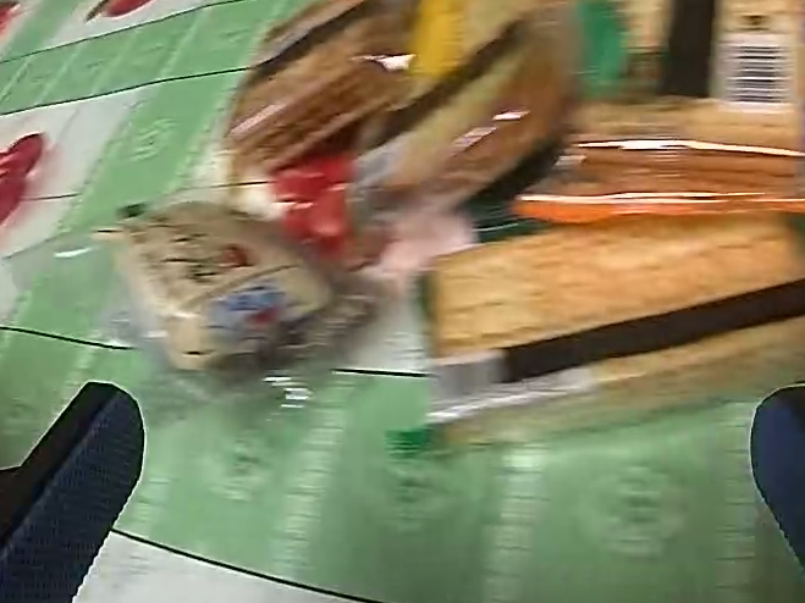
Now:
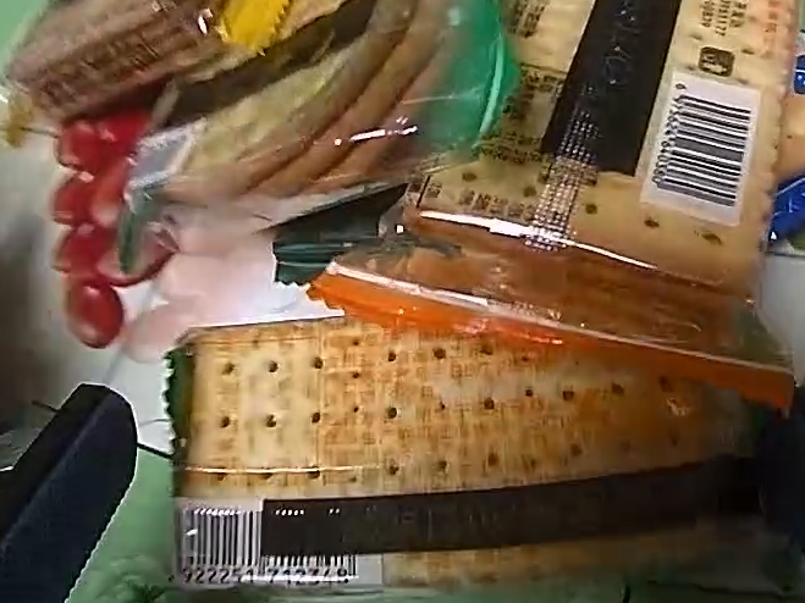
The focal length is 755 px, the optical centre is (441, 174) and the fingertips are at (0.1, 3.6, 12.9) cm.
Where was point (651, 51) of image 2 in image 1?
[709, 25]
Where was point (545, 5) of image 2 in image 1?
[635, 10]
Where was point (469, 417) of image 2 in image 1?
[633, 276]
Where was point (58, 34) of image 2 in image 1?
[267, 100]
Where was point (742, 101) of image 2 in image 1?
[776, 43]
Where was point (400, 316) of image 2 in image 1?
[575, 218]
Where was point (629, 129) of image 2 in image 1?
[704, 72]
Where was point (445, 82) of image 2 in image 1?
[579, 66]
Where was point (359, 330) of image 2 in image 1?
[546, 236]
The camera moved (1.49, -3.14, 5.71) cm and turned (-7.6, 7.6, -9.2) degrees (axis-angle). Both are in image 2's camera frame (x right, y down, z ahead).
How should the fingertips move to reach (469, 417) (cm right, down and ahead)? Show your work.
Match in image 1: (633, 276)
Lens distortion: small
Without the rotation = (633, 276) rotated by (7.6, -7.6, 9.2) degrees = (518, 195)
Shift in y = 195 - 417 = -222 px
Pixels from centre = 195 - 174 = 21 px
Depth = (focal length · move down - pixels from centre · move ahead) / shift = (755 · (-3.14) - 21 · 5.71) / (-222) = (-2370.7 - 119.91) / (-222) = -2490.61 / (-222) = 11.2 cm
Right of the camera = (x - centre x) · depth / focal length = (469 - 441) · 11.2 / 755 = 0.4 cm
Down from the camera = (y - centre y) · depth / focal length = (417 - 174) · 11.2 / 755 = 3.6 cm
Offset = (right, down, depth) - fingertips = (0.4, 3.6, 11.2) - (0.1, 3.6, 12.9) = (0.3, 0.0, -1.7) cm
Between the fingers? yes
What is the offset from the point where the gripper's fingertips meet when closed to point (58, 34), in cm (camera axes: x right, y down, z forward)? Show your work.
Match in image 1: (267, 100)
Lens distortion: too large to triangulate
Estimated depth ≈ 16.8 cm
Right of the camera ≈ -9.6 cm
Down from the camera ≈ -3.5 cm
Offset = (right, down, depth) - fingertips = (-9.6, -3.5, 16.8) - (0.1, 3.6, 12.9) = (-9.7, -7.1, 3.9) cm
Between the fingers? no
